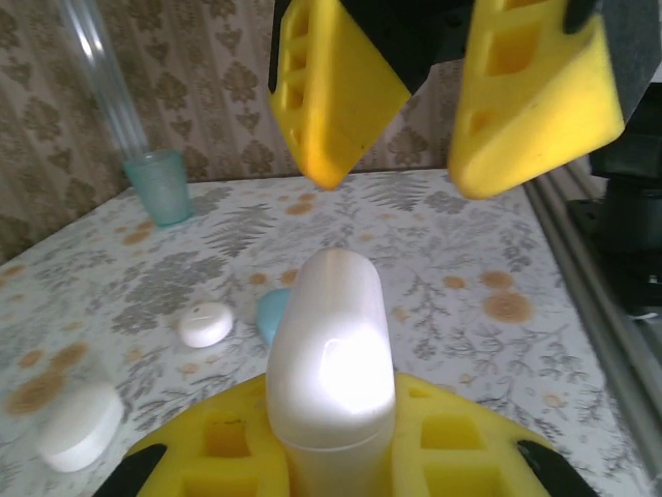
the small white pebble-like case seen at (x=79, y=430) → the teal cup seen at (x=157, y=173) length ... 14.8 inches
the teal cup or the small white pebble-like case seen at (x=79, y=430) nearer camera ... the small white pebble-like case
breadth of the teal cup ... 2.7 inches
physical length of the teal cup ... 4.4 inches
